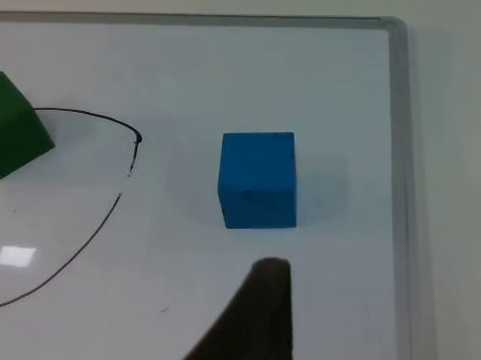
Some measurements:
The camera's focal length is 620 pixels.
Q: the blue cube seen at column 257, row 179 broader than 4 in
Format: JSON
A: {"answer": false}
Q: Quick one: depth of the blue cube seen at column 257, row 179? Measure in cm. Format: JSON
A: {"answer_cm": 39.4}
